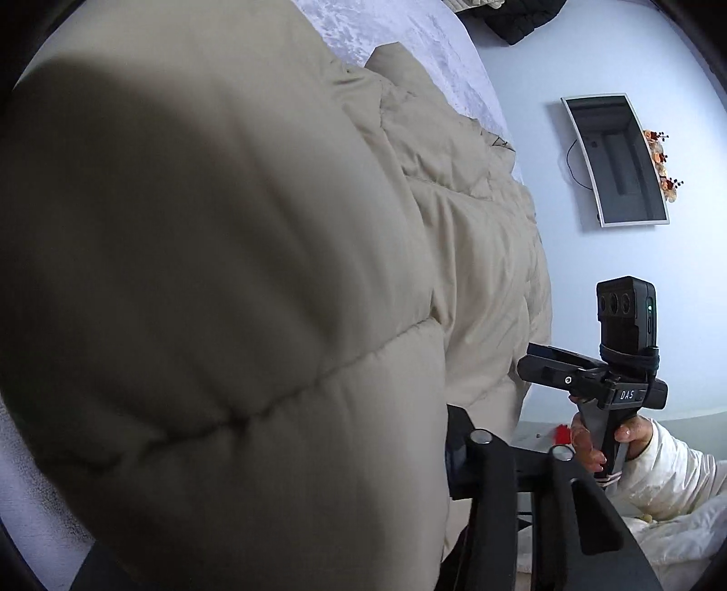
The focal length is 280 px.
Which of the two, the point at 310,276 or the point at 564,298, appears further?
the point at 564,298

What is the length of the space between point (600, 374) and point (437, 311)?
17.0 centimetres

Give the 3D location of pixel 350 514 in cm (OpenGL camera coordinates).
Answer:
(-0.3, -4.1, -4.6)

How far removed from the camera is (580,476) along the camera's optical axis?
5.5cm

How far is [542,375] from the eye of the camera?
0.577 ft

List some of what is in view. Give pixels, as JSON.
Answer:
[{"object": "television", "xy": [614, 159]}]

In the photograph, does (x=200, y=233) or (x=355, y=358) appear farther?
(x=355, y=358)

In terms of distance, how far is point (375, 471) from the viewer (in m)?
0.05

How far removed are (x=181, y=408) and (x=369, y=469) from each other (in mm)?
40

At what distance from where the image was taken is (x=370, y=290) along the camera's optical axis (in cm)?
6.5

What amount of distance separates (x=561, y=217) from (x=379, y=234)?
1602 mm

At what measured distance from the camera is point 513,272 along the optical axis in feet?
0.49

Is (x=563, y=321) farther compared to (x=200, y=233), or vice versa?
(x=563, y=321)

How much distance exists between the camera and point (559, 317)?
4.268ft

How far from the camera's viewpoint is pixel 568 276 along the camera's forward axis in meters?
1.23

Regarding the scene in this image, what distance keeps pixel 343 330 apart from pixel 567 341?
169.9cm

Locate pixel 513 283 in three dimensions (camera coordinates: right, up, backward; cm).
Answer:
(8.7, 1.7, -15.1)

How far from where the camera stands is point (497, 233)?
0.14 metres
